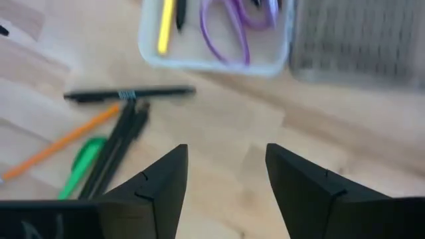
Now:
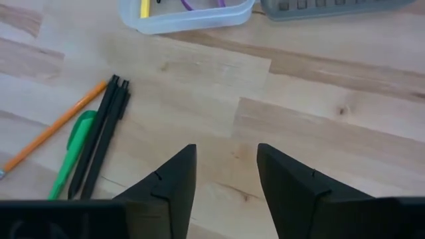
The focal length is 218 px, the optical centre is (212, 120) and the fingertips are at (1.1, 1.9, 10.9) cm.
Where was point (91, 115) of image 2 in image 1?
[99, 142]
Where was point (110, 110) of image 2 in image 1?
[127, 132]
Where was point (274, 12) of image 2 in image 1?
[297, 70]
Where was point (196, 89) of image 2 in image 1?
[210, 128]
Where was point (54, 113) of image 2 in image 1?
[58, 131]
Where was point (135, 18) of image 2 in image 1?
[153, 53]
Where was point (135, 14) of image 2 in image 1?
[152, 49]
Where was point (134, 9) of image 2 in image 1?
[152, 41]
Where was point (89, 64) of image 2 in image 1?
[97, 80]
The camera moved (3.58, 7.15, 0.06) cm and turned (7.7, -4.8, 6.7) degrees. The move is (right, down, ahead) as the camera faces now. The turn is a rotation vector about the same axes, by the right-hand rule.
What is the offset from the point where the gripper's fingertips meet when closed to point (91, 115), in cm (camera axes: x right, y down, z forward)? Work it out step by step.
Same point in image 1: (99, 142)
Lens distortion: small
Without the rotation = (99, 142) rotated by (-7.7, 4.8, -6.7) degrees = (124, 183)
Parallax in y = 183 - 115 = 68 px
Pixels from centre = 183 - 120 = 63 px
Depth = (focal length * move down - pixels from centre * move ahead) / parallax = (218 * 7.15 - 63 * 0.06) / 68 = (1558.7 - 3.78) / 68 = 1554.92 / 68 = 22.9 cm
Right of the camera = (x - centre x) * depth / focal length = (91 - 212) * 22.9 / 218 = -12.7 cm
Down from the camera = (y - centre y) * depth / focal length = (115 - 120) * 22.9 / 218 = -0.5 cm
From the fingertips = (right, down, depth) - fingertips = (-12.7, -0.5, 22.9) - (1.1, 1.9, 10.9) = (-13.8, -2.4, 12.0) cm
Is that point where the fingertips would close? no
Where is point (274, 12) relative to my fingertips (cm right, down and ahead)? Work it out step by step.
Same point in image 1: (297, 70)
Lens distortion: small
Without the rotation = (297, 70) rotated by (-7.7, 4.8, -6.7) degrees = (311, 88)
Parallax in y = 88 - 12 = 76 px
Pixels from centre = 88 - 120 = -32 px
Depth = (focal length * move down - pixels from centre * move ahead) / parallax = (218 * 7.15 - (-32) * 0.06) / 76 = (1558.7 - (-1.92)) / 76 = 1560.62 / 76 = 20.5 cm
Right of the camera ~ 6.0 cm
Down from the camera ~ -10.2 cm
From the fingertips = (right, down, depth) - fingertips = (6.0, -10.2, 20.5) - (1.1, 1.9, 10.9) = (4.9, -12.1, 9.6) cm
Is that point where the fingertips would close? no
